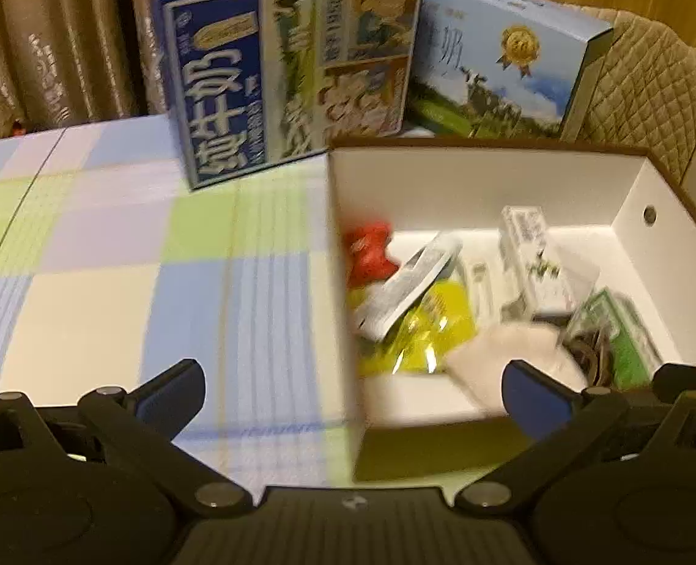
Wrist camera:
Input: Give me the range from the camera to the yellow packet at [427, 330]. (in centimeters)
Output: roughly 36.6 cm
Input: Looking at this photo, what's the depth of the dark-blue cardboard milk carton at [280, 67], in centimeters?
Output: roughly 42.6 cm
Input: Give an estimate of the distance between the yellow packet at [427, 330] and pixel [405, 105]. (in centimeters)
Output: roughly 36.0 cm
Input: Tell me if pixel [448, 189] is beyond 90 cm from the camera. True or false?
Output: false
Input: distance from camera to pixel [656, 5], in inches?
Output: roughly 20.6 in
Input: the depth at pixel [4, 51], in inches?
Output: roughly 44.5 in
